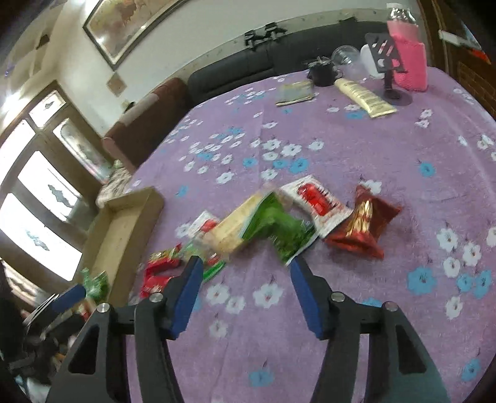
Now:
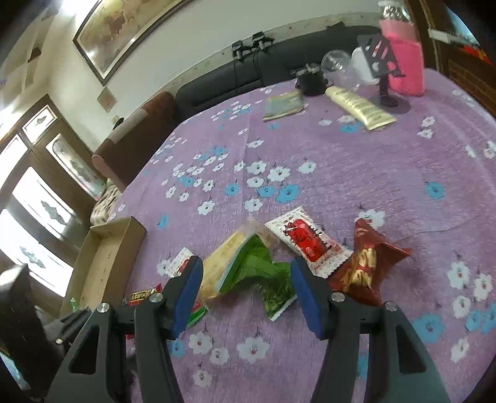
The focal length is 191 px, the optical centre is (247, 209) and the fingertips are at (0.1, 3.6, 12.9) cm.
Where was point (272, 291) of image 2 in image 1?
[286, 240]
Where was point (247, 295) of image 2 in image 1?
[263, 246]
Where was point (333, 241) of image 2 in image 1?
[338, 201]
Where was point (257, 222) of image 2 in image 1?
[273, 187]
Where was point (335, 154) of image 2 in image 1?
[341, 136]
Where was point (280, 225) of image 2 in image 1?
[293, 188]
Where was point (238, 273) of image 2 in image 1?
[257, 224]
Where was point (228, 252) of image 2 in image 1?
[247, 210]
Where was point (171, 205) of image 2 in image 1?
[189, 177]
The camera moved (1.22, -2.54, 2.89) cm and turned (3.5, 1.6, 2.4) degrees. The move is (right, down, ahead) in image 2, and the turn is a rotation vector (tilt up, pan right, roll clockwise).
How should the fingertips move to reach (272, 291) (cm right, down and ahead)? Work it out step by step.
Same point in image 1: (286, 240)
Lens distortion: too large to triangulate
Depth by eye ≈ 12.8 cm
Right of the camera ≈ 1.8 cm
Down from the camera ≈ 5.9 cm
Offset = (right, down, depth) − fingertips = (1.8, 5.9, 12.8) − (0.1, 3.6, 12.9) = (1.7, 2.3, -0.1) cm
Between the fingers? no
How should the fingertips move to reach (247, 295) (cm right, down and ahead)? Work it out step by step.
Same point in image 1: (263, 246)
Lens distortion: too large to triangulate
Depth by eye ≈ 15.0 cm
Right of the camera ≈ 0.0 cm
Down from the camera ≈ 7.2 cm
Offset = (right, down, depth) − fingertips = (0.0, 7.2, 15.0) − (0.1, 3.6, 12.9) = (-0.1, 3.6, 2.1) cm
Between the fingers? no
